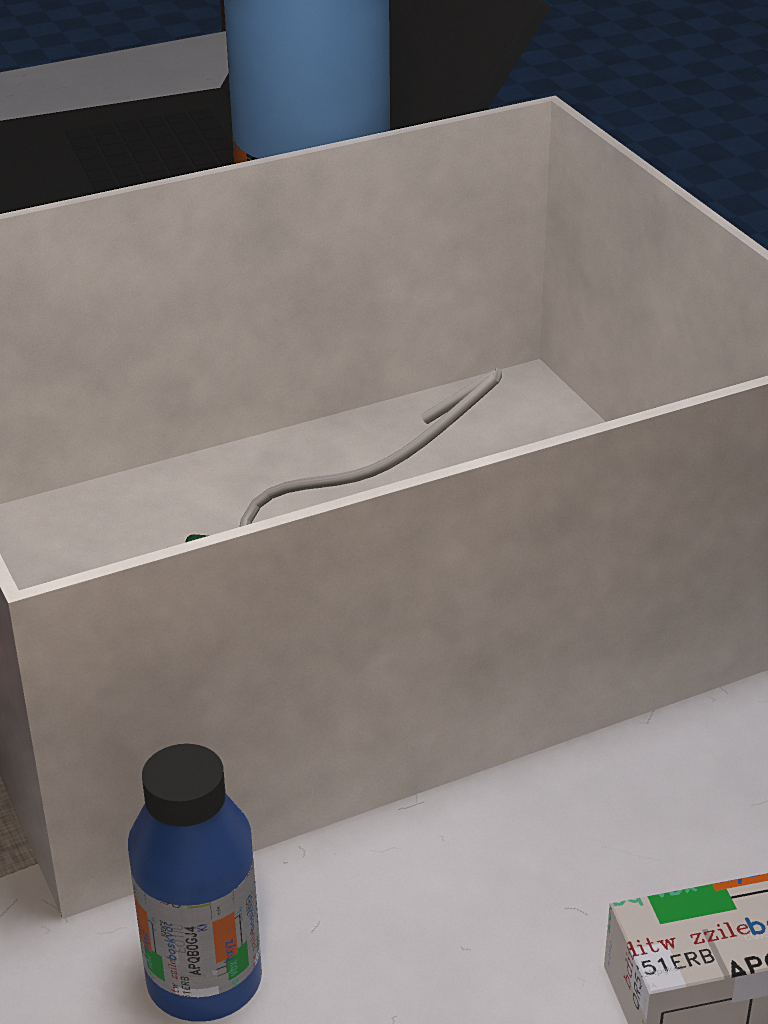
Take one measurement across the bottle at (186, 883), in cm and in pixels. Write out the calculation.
Real size ≈ 4.5 cm
Edges: (133, 888), (254, 877)
Size in the image = √((254 − 133)² + (888 − 877)²) = 121 px
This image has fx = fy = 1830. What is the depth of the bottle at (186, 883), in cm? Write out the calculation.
Depth = focal length × real size ÷ size in the image = 1830 × 4.5 ÷ 121 = 68.1 cm
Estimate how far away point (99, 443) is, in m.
1.00
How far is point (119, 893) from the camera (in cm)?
76.9
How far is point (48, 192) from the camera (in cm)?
127.9
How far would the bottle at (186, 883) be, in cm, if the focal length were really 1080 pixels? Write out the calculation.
Depth = focal length × real size ÷ size in the image = 1080 × 4.5 ÷ 121 = 40.2 cm
